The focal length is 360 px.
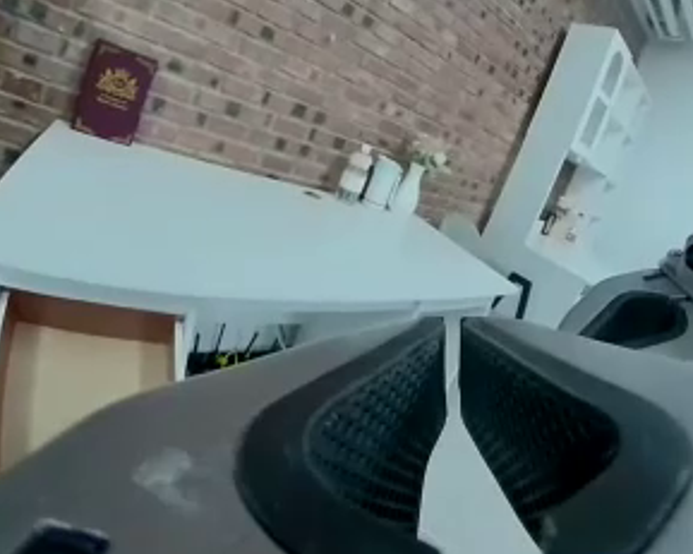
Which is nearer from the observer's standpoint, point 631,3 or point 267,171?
point 267,171

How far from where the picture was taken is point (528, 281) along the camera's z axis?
1.55 meters

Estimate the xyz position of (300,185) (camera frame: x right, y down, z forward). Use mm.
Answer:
(-159, -295, 1217)

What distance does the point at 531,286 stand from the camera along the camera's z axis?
1.54m

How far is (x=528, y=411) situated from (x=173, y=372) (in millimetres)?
671

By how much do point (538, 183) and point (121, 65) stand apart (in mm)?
1646

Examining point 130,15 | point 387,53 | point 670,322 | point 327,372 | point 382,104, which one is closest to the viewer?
point 327,372

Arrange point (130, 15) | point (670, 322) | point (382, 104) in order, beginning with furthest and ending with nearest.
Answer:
point (382, 104) → point (130, 15) → point (670, 322)

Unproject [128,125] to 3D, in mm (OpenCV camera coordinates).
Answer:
(-565, -331, 839)

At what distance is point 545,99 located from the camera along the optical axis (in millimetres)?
1437

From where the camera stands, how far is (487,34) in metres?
1.17

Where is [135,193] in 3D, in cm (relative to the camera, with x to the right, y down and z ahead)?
(-43.3, -14.2, 71.9)

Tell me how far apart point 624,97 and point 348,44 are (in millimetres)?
1645

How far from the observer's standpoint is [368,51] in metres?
1.02

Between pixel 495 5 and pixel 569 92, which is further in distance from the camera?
pixel 569 92

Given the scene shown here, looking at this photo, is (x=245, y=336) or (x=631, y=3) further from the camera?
(x=631, y=3)

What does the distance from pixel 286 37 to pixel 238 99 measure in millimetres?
226

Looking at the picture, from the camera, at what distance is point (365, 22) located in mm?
960

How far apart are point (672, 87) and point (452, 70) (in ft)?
6.83

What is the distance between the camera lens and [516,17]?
117.8 centimetres

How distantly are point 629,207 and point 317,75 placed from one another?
2344 mm

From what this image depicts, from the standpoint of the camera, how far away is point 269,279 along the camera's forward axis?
67.4 centimetres

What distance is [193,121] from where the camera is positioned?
94.5cm
